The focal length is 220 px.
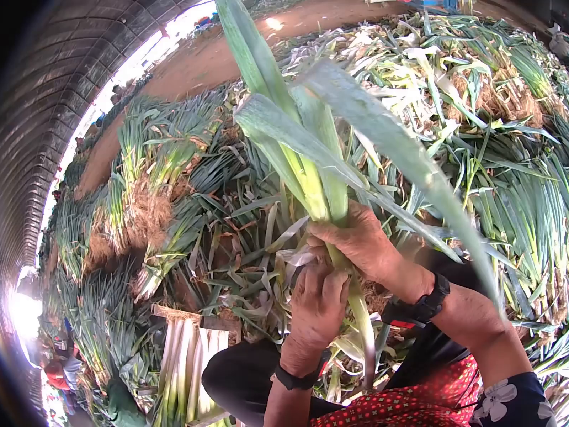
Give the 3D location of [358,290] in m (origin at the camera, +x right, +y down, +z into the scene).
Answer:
(0.110, 0.117, 0.302)

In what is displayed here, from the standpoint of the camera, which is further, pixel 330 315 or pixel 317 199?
pixel 317 199

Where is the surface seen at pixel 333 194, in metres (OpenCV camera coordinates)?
(0.063, -0.024, 0.277)

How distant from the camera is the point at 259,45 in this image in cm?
25.5

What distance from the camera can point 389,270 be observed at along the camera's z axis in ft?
0.751

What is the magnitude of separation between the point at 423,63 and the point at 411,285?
108.0cm

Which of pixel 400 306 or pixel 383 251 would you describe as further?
pixel 400 306

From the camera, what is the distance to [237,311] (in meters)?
0.695

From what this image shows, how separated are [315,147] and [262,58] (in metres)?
0.172

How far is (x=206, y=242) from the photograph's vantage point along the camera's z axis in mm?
1112

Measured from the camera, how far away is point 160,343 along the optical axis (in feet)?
3.035

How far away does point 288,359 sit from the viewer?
27.2 cm

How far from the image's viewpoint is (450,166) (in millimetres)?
731

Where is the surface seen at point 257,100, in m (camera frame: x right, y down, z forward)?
(-0.037, -0.138, 0.242)

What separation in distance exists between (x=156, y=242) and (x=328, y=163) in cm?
116.5

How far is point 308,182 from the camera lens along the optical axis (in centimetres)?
28.4

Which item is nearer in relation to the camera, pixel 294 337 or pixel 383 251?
pixel 383 251

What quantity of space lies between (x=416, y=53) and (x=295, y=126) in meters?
1.043

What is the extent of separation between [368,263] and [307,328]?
117 mm

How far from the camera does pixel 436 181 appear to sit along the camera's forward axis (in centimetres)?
14.1

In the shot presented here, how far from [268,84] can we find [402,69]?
0.886 meters
